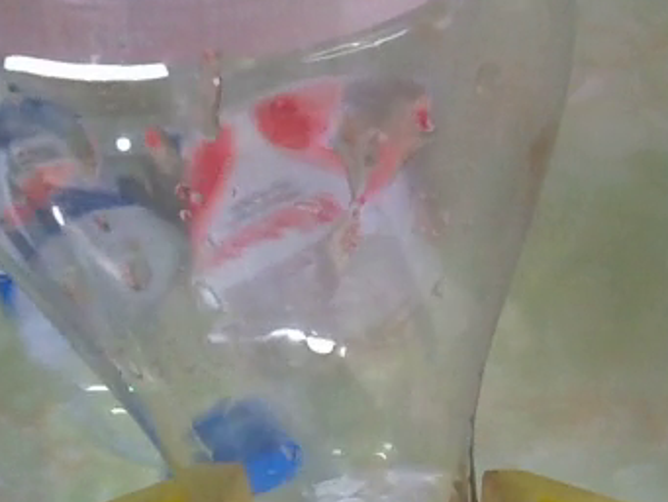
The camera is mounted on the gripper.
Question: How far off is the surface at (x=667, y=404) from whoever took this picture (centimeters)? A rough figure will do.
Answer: 19 centimeters

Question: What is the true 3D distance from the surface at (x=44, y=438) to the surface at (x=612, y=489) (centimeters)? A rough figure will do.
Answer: 20 centimeters

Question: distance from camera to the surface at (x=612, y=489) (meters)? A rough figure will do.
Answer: 0.19 meters

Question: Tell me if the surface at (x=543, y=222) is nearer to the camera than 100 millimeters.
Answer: nope

